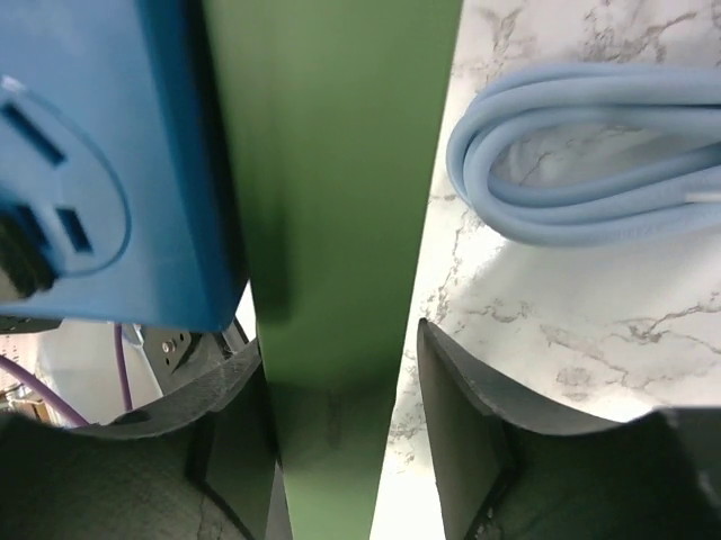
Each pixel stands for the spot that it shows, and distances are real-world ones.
the point at (188, 311) to the point at (711, 176) dist	0.142 metres
sensor-to-point at (450, 484) distance	0.097 metres
depth reading for the point at (637, 363)	0.143 metres
depth of the point at (708, 362)	0.131 metres
further back: the point at (711, 176) or the point at (188, 311)	The point at (711, 176)
farther one between the point at (632, 366) and the point at (441, 248)	The point at (441, 248)
